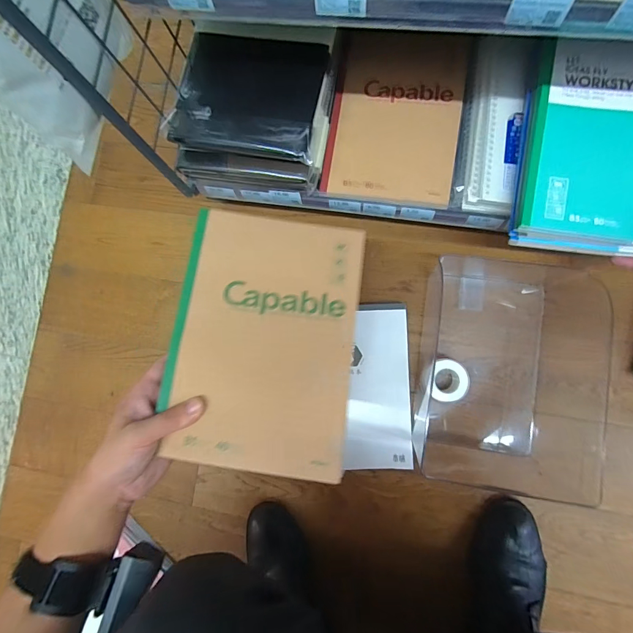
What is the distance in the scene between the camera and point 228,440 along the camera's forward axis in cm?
31.9

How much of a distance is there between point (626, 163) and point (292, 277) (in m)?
0.397

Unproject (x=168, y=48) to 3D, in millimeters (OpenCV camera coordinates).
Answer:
(-187, -338, 446)

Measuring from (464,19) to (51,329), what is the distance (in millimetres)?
783

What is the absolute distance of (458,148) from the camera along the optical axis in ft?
1.580

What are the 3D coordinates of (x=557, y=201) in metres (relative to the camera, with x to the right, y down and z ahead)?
(0.272, -0.129, 0.398)

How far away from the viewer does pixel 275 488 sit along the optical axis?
0.586m

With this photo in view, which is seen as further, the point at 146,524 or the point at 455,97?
the point at 146,524

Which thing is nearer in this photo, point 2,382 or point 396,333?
point 396,333

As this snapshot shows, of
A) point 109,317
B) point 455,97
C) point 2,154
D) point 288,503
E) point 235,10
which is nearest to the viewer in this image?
point 235,10

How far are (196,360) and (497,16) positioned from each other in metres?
0.406

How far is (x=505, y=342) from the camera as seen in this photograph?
1.812ft

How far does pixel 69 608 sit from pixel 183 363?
0.205 metres

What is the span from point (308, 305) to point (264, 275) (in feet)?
0.185

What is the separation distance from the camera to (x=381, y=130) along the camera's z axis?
500mm

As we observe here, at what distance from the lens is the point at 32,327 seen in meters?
0.677

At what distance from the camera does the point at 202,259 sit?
36.6cm

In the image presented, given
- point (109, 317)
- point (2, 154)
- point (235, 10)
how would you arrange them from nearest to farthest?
point (235, 10)
point (109, 317)
point (2, 154)

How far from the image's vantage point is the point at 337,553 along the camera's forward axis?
552mm

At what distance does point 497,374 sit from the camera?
0.556 metres

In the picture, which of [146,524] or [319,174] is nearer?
[319,174]

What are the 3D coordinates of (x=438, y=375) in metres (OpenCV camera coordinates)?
(0.192, 0.093, 0.555)

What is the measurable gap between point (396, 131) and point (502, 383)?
410 millimetres
